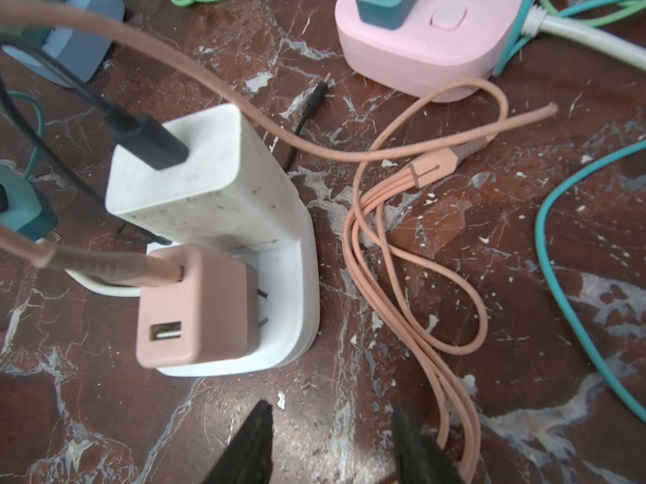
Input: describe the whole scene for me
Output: A white power strip holds a white charger with a black cable and a smaller pink charger with a pink cable, all on a dark reddish-brown marbled surface. A bundled pink cable lies to the right, near a pink power strip and a teal cord. Dark gripper tips show at the bottom edge.
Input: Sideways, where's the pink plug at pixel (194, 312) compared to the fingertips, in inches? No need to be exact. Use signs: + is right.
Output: -2
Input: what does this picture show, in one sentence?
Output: A gripper's view of chargers, power strips and loose pink, black and teal cables on a dark marbled surface.
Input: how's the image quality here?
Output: Fairly clear, slightly soft, even lighting
